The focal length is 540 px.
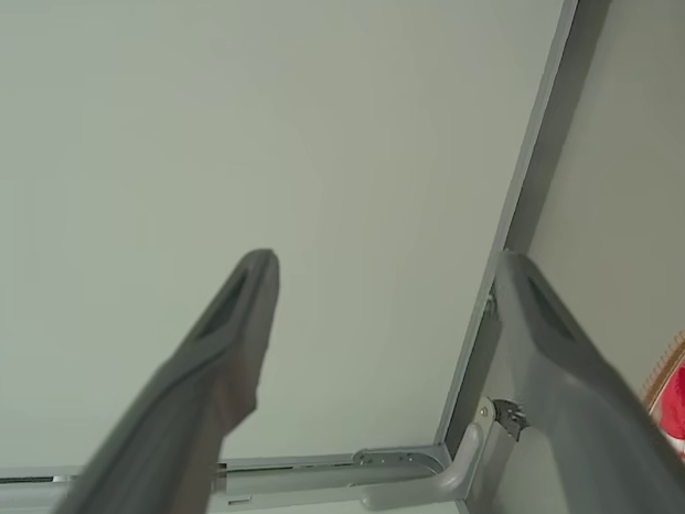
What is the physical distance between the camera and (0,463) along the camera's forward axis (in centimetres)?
92.8

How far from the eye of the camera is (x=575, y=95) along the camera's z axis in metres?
0.80

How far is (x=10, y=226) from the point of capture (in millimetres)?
731

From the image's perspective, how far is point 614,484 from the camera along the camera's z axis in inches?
2.39

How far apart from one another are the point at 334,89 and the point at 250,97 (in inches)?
4.35

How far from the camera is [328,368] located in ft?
3.18

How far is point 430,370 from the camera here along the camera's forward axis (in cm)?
100.3

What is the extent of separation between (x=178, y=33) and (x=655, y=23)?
58.9cm

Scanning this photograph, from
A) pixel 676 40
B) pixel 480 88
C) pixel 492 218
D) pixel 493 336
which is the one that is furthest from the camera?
pixel 493 336

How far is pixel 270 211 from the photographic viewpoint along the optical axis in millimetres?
799

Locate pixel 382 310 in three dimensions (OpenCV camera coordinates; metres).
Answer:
(0.070, 0.089, 0.919)

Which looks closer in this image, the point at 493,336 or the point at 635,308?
the point at 635,308

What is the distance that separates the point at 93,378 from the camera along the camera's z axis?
0.88 m

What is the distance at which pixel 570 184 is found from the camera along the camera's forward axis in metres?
0.81

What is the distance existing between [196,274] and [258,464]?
0.43 meters

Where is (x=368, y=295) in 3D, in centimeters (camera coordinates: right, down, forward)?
(4.6, 6.1, 89.9)

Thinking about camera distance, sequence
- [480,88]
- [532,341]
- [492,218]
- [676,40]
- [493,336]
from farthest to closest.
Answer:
[493,336], [492,218], [480,88], [676,40], [532,341]

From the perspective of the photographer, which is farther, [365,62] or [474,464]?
[474,464]

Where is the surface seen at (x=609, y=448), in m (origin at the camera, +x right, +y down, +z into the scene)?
(0.033, 0.023, 0.064)

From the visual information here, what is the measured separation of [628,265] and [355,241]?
1.267 ft

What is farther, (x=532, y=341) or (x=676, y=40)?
(x=676, y=40)

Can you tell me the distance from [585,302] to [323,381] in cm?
46.8

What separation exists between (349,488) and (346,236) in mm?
472
